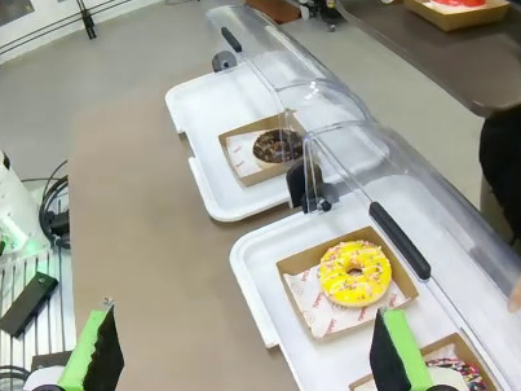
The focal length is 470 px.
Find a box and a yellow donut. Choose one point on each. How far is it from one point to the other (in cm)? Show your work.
Box: pixel (352, 317), depth ≈ 55.0 cm
Yellow donut: pixel (363, 288), depth ≈ 55.1 cm
Offset in the image plane ≈ 4.0 cm
Depth offset = 55.1 - 55.0 = 0.1 cm
Straight-line distance = sqrt(offset in the image plane^2 + depth offset^2) = sqrt(4.0^2 + 0.1^2) = 4.0 cm
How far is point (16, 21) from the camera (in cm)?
390.8
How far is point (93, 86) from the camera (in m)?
3.158
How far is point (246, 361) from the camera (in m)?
0.554
